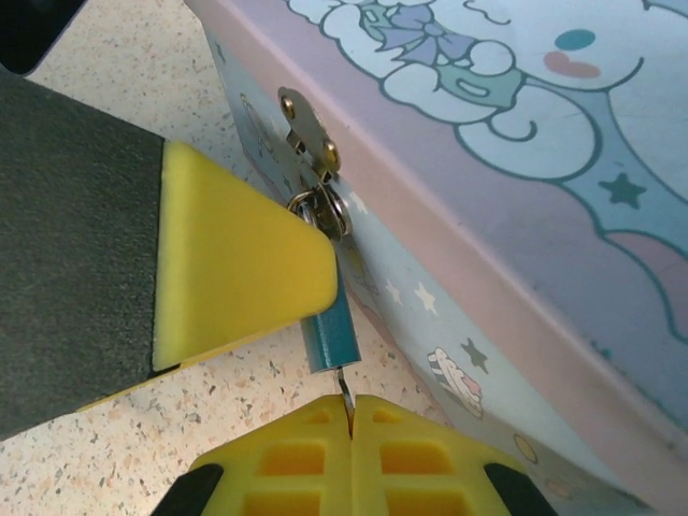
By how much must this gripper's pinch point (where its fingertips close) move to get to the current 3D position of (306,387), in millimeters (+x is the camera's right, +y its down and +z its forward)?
(-16, 11, 61)

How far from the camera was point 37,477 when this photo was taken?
16.5cm

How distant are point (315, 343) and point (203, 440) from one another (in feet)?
0.322

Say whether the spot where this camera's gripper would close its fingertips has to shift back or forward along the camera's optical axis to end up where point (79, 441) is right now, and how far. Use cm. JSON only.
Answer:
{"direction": "forward", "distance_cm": 7.5}

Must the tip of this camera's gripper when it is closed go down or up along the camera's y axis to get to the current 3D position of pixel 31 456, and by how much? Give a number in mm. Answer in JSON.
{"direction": "down", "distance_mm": 45}

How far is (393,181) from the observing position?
63 millimetres

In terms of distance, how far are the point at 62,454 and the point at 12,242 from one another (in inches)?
6.08

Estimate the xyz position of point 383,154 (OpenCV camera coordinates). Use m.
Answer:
(0.006, -0.016, 0.063)

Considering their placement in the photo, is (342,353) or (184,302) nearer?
(184,302)

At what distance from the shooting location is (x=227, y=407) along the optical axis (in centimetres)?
15.8

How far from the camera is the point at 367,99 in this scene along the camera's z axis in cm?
6.8

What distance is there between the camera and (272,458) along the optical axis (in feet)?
0.238

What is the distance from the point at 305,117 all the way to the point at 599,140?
1.97 inches

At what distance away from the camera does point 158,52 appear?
27.4 cm

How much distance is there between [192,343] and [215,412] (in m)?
0.111

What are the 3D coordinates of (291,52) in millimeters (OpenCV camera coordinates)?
(-10, -38, 77)

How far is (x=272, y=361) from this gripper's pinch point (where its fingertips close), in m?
0.075

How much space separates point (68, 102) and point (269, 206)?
0.033 meters

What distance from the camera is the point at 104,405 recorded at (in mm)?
171

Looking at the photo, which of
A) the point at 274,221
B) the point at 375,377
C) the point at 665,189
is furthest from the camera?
the point at 375,377

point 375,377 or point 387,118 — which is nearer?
point 387,118

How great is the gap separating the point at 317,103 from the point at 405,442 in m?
0.060

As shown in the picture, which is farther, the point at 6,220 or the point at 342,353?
the point at 342,353

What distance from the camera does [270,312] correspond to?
72mm

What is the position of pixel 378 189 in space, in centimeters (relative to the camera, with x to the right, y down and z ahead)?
(0.6, -1.2, 7.0)

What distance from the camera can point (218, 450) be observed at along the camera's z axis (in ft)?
0.225

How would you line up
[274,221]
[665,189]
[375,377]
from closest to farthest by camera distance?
1. [665,189]
2. [274,221]
3. [375,377]
